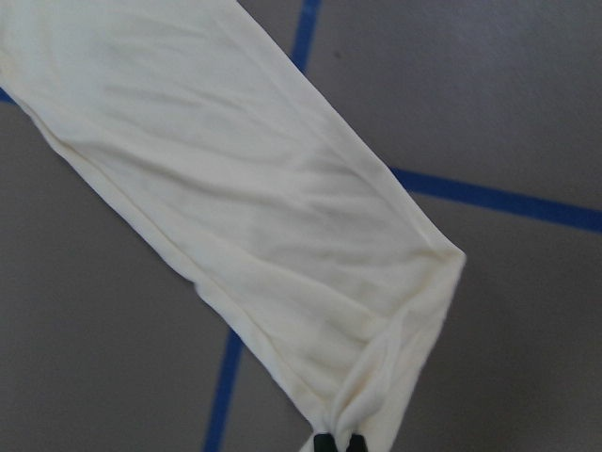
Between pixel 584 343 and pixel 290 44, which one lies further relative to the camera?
pixel 290 44

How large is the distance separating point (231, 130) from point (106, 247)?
0.10 m

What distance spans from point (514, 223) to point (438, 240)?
36 millimetres

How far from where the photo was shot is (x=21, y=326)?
26.9 cm

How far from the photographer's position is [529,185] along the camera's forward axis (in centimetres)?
21.0

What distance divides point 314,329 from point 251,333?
0.113ft

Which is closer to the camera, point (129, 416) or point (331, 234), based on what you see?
point (331, 234)

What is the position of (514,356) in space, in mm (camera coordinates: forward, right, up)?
(209, 102, -63)

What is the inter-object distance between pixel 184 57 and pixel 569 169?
212mm

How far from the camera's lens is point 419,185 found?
22.1 cm

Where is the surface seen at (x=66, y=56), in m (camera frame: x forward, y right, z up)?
(0.268, -0.146, 0.104)

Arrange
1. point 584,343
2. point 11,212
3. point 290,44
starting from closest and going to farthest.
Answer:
point 584,343
point 290,44
point 11,212

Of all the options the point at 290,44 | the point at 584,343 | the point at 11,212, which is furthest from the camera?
the point at 11,212

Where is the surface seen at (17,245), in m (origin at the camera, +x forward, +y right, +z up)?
(0.271, -0.178, -0.013)

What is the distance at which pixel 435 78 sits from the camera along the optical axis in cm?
22.1

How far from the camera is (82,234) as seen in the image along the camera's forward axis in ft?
0.86

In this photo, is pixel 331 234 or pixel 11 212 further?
pixel 11 212

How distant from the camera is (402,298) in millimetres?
220

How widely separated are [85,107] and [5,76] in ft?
0.21

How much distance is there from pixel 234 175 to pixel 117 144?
0.253ft

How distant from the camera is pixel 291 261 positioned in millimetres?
232

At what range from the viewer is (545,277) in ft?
0.68

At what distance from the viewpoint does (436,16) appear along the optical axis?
0.22 m
